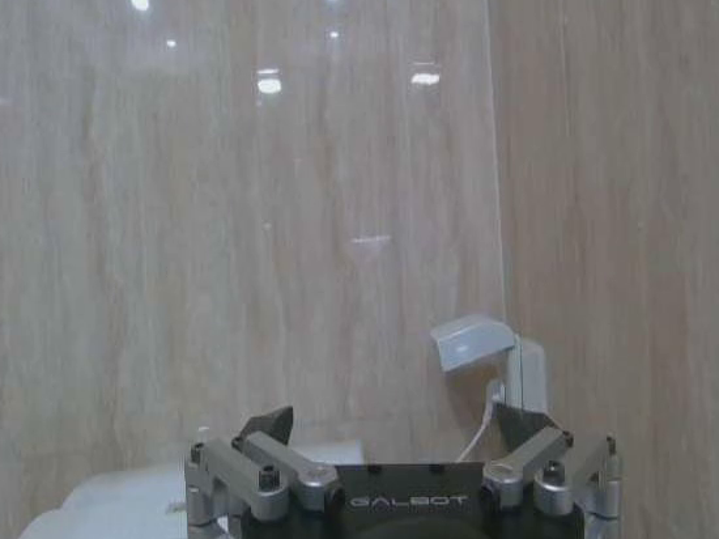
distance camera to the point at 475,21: 74.2 cm.
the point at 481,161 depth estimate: 70.8 cm.
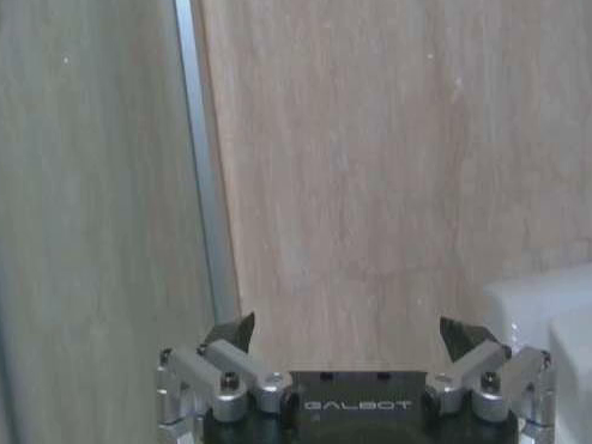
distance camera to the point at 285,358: 64.2 cm.
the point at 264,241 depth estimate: 62.9 cm.
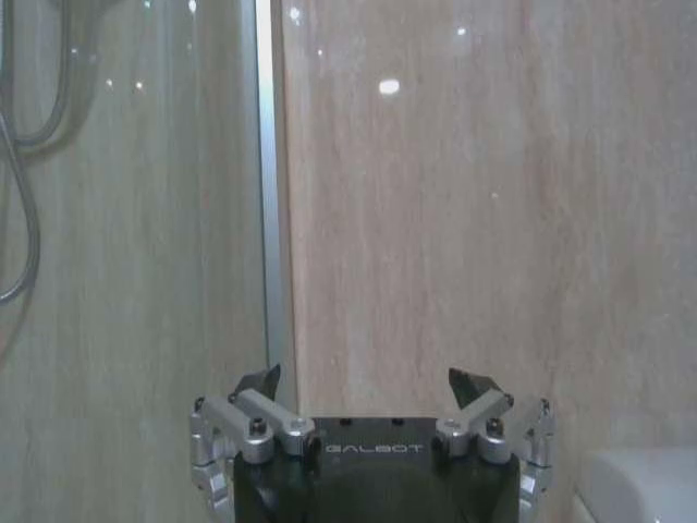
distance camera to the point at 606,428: 42.2 cm.
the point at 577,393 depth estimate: 42.9 cm.
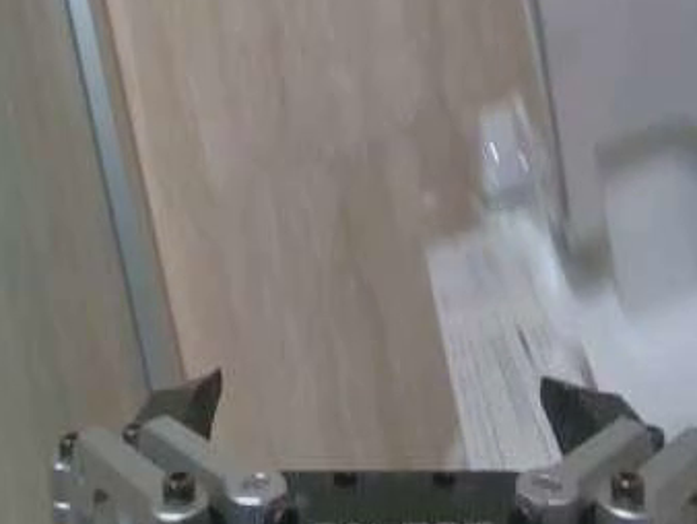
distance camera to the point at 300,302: 76.7 cm.
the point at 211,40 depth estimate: 75.8 cm.
